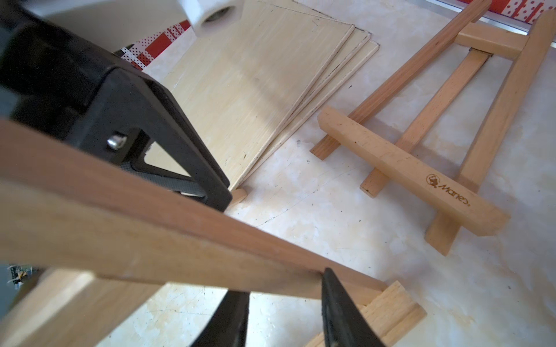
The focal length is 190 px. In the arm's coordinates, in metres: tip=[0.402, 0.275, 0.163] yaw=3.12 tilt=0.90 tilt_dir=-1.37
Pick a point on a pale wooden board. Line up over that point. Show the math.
Pale wooden board: pixel (369, 48)
Where the gripper would land: (281, 281)
Offset right in the picture ≈ 0.105 m
Offset up in the picture ≈ 0.294 m
Picture right, in the arm's axes = (cos(yaw), sin(yaw)) = (cos(3.12), sin(3.12)) = (-1.000, 0.022)
Picture up, in the arm's axes = (-sin(yaw), cos(yaw)) = (-0.022, -1.000)
Move = offset right × picture right + offset up × picture up = 0.105 × (-1.000, 0.022) + 0.294 × (-0.022, -1.000) = (-0.111, -0.292) m
Goal = tip + move = (0.402, 0.275) + (-0.111, -0.292) = (0.291, -0.017) m
Length of the move = √((-0.111)² + (-0.292)²) = 0.312 m
Lined up before the move (within 0.02 m)? 0.312 ≥ 0.02, so no
